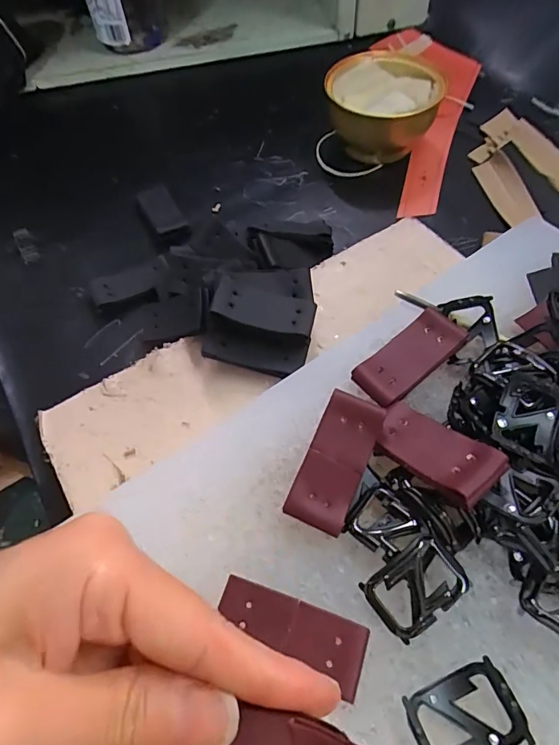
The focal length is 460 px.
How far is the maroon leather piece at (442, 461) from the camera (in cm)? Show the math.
Edges: (383, 422), (498, 480)
True size ≈ 5.8 cm
Size in pixels = √((498 − 383)² + (480 − 422)²) = 129 px
Depth = focal length × true size ÷ size in pixels = 460 × 5.8 ÷ 129 = 20.7 cm
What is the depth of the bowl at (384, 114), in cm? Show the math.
Edges: (324, 93), (445, 93)
True size ≈ 10.8 cm
Size in pixels = 445 − 324 = 121 px
Depth = focal length × true size ÷ size in pixels = 460 × 10.8 ÷ 121 = 41.1 cm
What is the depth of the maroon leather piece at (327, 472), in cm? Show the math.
Edges: (360, 398), (310, 525)
True size ≈ 6.3 cm
Size in pixels = √((360 − 310)² + (525 − 398)²) = 136 px
Depth = focal length × true size ÷ size in pixels = 460 × 6.3 ÷ 136 = 21.3 cm
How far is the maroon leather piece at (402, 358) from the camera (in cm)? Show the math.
Edges: (366, 394), (450, 320)
True size ≈ 6.1 cm
Size in pixels = √((450 − 366)² + (394 − 320)²) = 112 px
Depth = focal length × true size ÷ size in pixels = 460 × 6.1 ÷ 112 = 25.1 cm
